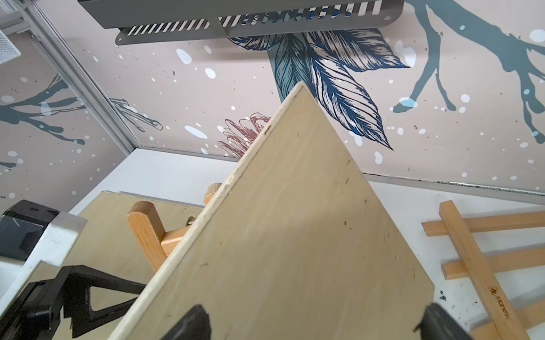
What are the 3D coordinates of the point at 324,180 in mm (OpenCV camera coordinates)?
(42, 7, 209)

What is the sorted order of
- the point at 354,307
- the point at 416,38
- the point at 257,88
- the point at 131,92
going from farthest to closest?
the point at 131,92 > the point at 257,88 > the point at 416,38 > the point at 354,307

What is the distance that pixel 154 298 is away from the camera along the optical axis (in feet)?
0.409

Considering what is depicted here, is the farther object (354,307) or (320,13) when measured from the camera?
(320,13)

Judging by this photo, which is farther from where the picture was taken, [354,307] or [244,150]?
[244,150]

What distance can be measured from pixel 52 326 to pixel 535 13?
592 millimetres

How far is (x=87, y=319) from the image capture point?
317mm

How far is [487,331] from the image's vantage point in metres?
0.299

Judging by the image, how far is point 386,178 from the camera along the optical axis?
1.767 ft

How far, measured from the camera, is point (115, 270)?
560 mm

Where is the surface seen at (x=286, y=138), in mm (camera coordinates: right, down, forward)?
(11, -20, 190)

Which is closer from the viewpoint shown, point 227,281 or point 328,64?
point 227,281

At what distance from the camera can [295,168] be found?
0.624 feet

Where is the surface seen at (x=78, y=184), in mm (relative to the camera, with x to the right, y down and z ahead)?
(-515, 36, 831)

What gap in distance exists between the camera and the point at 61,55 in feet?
2.424

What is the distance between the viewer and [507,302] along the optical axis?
287 mm

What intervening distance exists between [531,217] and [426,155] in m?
0.185

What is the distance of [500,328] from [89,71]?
37.95 inches

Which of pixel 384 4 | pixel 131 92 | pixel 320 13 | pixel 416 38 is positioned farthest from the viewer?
pixel 131 92

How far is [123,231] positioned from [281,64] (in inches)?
17.89

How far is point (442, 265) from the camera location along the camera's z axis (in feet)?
1.227

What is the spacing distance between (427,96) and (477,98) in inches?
2.92

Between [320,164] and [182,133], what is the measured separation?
65.0 cm
